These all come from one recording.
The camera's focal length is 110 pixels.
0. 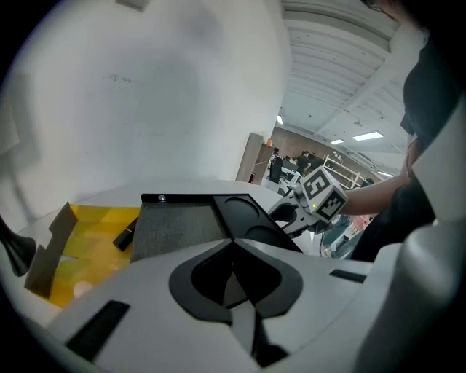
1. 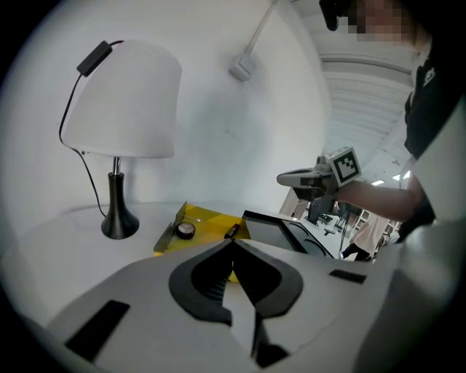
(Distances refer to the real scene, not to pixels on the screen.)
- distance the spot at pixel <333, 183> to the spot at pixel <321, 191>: 1.4 inches
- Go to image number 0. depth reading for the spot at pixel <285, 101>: 107.5 inches
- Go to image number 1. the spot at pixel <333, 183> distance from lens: 7.3 inches
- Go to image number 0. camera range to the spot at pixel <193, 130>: 17.2 inches
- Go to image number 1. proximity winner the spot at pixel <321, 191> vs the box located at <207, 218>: the spot at pixel <321, 191>
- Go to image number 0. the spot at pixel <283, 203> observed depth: 10.7 inches
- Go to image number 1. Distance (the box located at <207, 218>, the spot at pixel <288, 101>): 32.5 inches
